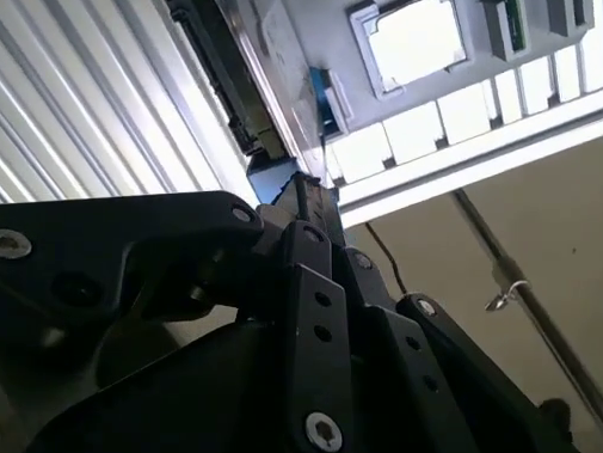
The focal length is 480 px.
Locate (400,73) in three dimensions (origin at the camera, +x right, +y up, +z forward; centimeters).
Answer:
(6.1, 9.4, 29.0)

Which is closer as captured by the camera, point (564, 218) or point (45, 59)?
point (45, 59)

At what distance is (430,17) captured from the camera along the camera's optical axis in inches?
10.82

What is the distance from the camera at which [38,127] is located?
0.327 meters

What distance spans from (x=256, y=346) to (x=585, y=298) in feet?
5.495

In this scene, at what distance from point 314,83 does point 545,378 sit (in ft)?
5.767

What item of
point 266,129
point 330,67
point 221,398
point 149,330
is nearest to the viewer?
point 221,398

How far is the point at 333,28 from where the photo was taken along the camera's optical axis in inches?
11.20

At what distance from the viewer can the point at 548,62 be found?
1.008 feet

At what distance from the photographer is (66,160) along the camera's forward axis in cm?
34.2

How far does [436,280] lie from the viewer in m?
1.485

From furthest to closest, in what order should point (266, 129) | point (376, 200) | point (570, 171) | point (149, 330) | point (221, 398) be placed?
point (570, 171)
point (376, 200)
point (266, 129)
point (149, 330)
point (221, 398)

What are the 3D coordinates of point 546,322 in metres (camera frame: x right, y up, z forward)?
(0.242, -0.094, 0.470)

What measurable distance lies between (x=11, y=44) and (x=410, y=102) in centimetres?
26.0

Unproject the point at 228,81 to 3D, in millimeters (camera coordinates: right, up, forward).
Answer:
(-24, 48, 157)

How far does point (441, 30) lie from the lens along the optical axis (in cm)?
27.9

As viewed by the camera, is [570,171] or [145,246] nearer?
[145,246]

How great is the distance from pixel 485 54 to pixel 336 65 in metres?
0.093

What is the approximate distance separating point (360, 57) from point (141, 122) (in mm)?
155

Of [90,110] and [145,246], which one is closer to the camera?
[145,246]

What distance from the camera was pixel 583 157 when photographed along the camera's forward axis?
1.215 meters

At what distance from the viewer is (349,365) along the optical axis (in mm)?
81
